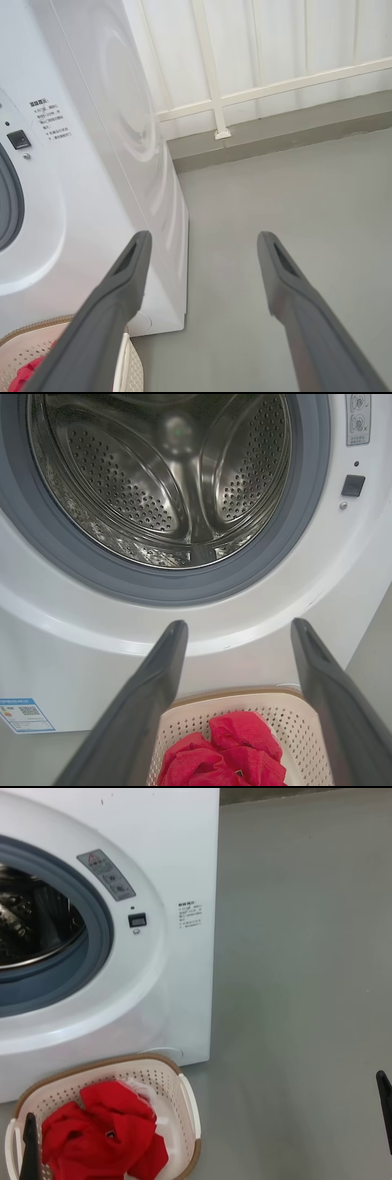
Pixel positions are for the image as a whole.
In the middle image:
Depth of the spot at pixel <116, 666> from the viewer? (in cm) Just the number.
39.2
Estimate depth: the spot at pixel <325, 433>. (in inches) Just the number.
9.0
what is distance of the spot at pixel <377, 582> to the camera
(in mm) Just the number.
312
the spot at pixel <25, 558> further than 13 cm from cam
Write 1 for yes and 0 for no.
1
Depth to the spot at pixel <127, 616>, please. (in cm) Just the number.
36.1
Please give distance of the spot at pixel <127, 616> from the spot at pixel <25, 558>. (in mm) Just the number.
128
